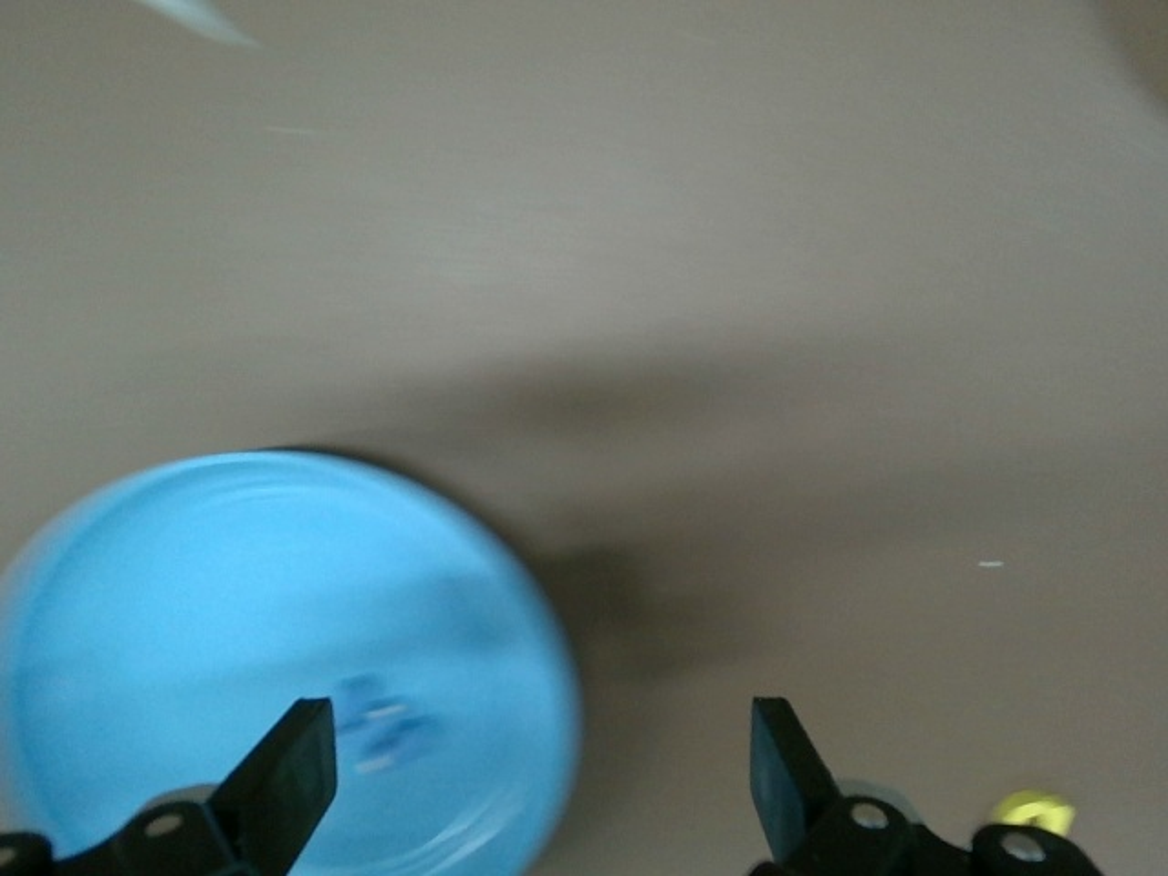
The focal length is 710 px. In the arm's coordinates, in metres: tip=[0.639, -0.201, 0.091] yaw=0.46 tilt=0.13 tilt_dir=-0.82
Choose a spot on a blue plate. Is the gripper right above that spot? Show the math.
Blue plate: at (212, 592)
Going straight down, the gripper lands at: (551, 555)
Offset right in the picture ≈ -0.123 m
Offset up in the picture ≈ -0.008 m
Picture right, in the arm's axes = (cos(yaw), sin(yaw)) = (cos(0.46), sin(0.46)) = (0.896, 0.444)
Picture up, in the arm's axes = (-sin(yaw), cos(yaw)) = (-0.444, 0.896)
Move = offset right * picture right + offset up * picture up = -0.123 * (0.896, 0.444) + (-0.008) * (-0.444, 0.896) = (-0.107, -0.062) m
Goal = tip + move = (0.639, -0.201) + (-0.107, -0.062) = (0.532, -0.263) m
Distance to move = sqrt((-0.107)^2 + (-0.062)^2) = 0.124 m
Lined up (within 0.02 m)? 0.124 >= 0.02, so no
